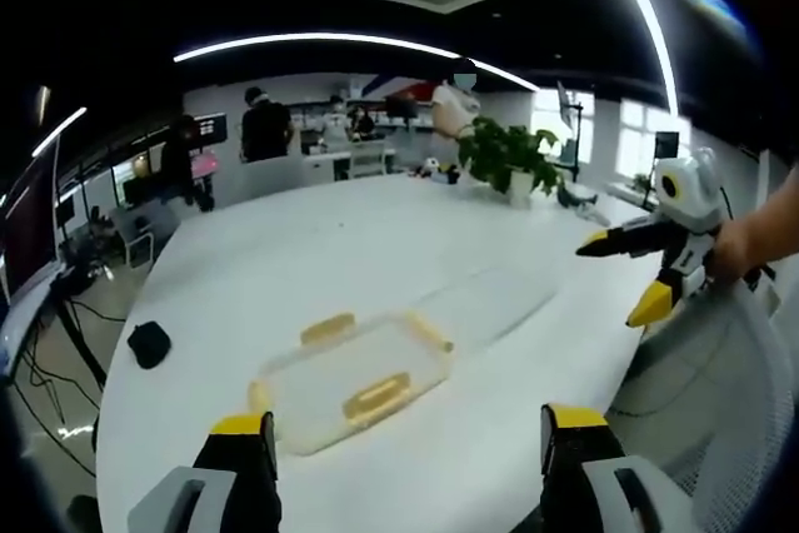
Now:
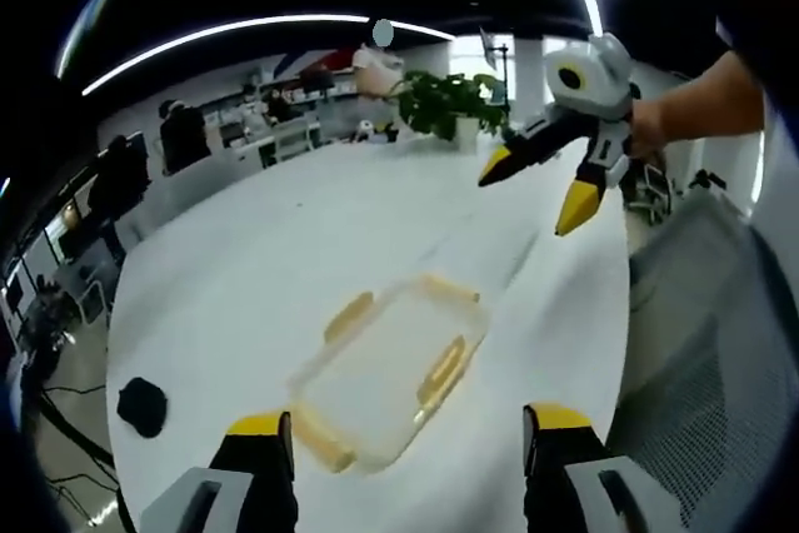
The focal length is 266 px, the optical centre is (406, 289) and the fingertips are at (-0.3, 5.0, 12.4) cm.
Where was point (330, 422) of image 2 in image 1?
[277, 406]
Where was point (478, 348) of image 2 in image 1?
[431, 390]
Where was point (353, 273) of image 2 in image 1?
[360, 295]
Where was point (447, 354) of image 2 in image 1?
[381, 384]
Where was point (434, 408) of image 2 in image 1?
[360, 426]
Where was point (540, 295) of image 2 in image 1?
[517, 362]
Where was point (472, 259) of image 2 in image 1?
[466, 311]
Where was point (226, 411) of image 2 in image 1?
[212, 368]
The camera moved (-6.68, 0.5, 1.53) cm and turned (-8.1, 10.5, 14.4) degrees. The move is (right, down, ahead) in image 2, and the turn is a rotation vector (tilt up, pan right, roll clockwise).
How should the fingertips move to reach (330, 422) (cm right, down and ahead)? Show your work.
Match in image 1: (277, 406)
Lens distortion: too large to triangulate
Estimated depth ≈ 18.1 cm
Right of the camera ≈ -5.9 cm
Down from the camera ≈ 10.3 cm
From the fingertips = (right, down, depth) - fingertips = (-5.9, 10.3, 18.1) - (-0.3, 5.0, 12.4) = (-5.6, 5.3, 5.7) cm
Between the fingers? no
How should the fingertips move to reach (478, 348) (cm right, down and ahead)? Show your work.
Match in image 1: (431, 390)
Lens distortion: small
Corrected for the turn = (431, 390) rotated by (8.1, -10.5, -14.4) degrees = (401, 346)
Parallax in x = 401 - 478 = -77 px
Pixels from centre = 401 - 406 = -5 px
Depth = (focal length * move right - pixels from centre * move ahead) / parallax = (266 * (-6.68) - (-5) * 1.53) / (-77) = (-1776.88 - (-7.65)) / (-77) = -1769.23 / (-77) = 23.0 cm
Right of the camera ≈ 6.4 cm
Down from the camera ≈ 5.4 cm
From the fingertips = (right, down, depth) - fingertips = (6.4, 5.4, 23.0) - (-0.3, 5.0, 12.4) = (6.7, 0.4, 10.6) cm
Between the fingers? no
